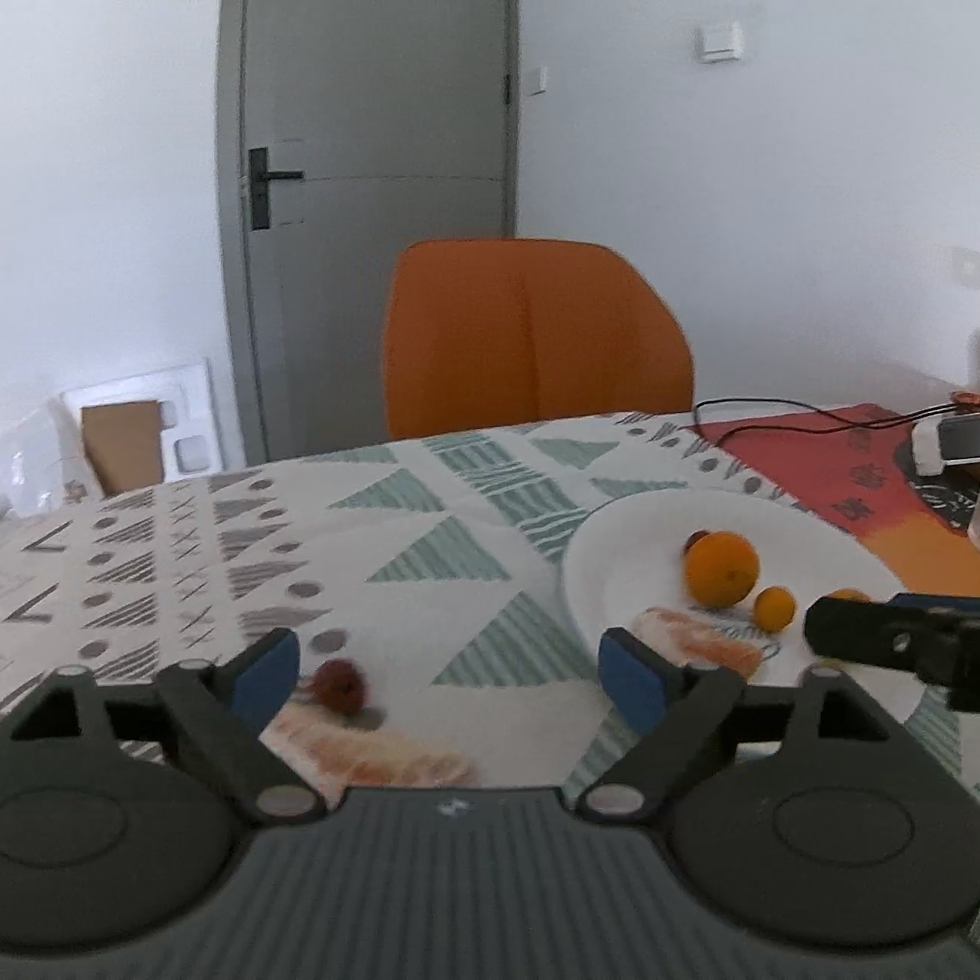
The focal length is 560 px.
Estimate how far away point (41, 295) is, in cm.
115.5
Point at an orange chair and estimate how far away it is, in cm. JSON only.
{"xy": [533, 339], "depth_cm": 76.3}
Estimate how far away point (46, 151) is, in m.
0.971
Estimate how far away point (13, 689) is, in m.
0.214
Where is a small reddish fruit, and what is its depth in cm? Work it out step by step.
Position in the image: (341, 685)
Edge pixels: (314, 671), (365, 700)
Apparent size = √((365 - 314)² + (700 - 671)²) = 59 px
Actual size ≈ 2.5 cm
Depth = focal length × actual size / apparent size = 560 × 2.5 / 59 = 23.7 cm
